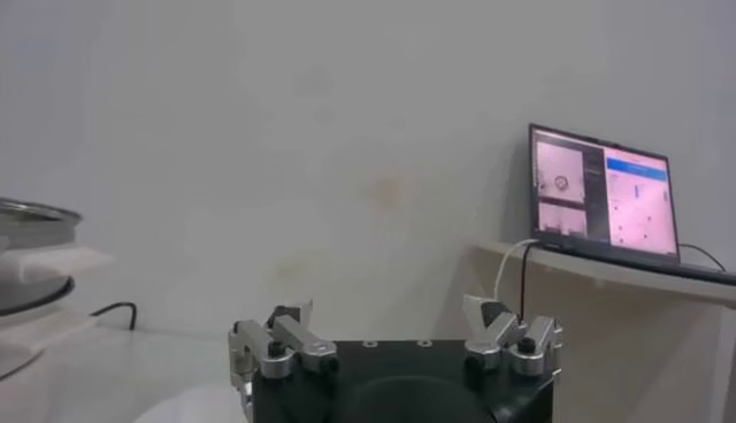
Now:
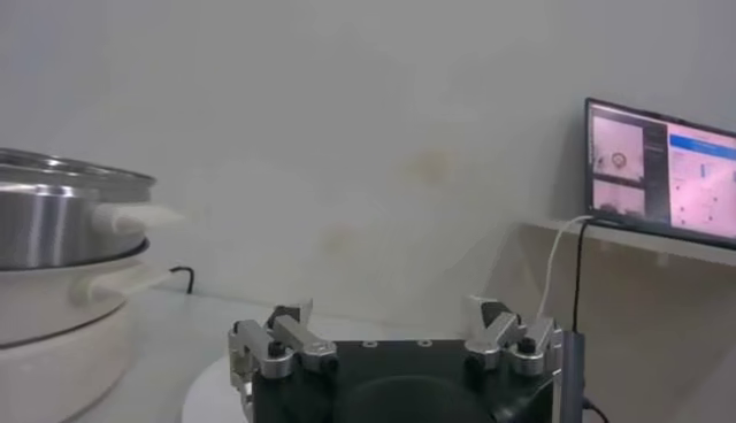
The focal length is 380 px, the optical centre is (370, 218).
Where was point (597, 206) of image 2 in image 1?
[542, 228]
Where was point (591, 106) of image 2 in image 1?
[535, 132]
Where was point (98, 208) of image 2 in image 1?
[3, 256]
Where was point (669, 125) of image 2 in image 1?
[606, 149]
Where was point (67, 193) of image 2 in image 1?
out of view
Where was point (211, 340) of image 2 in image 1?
[150, 382]
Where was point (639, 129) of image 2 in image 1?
[579, 153]
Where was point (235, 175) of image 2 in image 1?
[182, 204]
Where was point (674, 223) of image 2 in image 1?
[613, 242]
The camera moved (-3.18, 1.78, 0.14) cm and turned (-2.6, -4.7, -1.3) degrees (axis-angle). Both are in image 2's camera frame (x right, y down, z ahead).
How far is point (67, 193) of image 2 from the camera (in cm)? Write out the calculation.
Same point in image 1: out of view, so can't triangulate
Estimated depth ~ 29.2 cm
